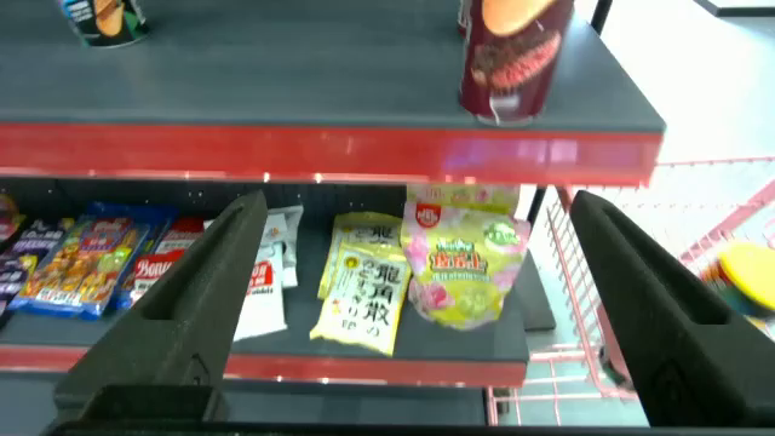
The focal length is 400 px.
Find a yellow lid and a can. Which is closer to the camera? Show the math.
Yellow lid: pixel (746, 259), depth ≈ 35.6 cm
Can: pixel (517, 28), depth ≈ 24.2 cm
Compare the depths: 24.2 < 35.6
Answer: can
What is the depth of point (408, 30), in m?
0.421
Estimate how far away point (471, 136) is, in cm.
29.2
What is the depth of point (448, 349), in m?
0.606
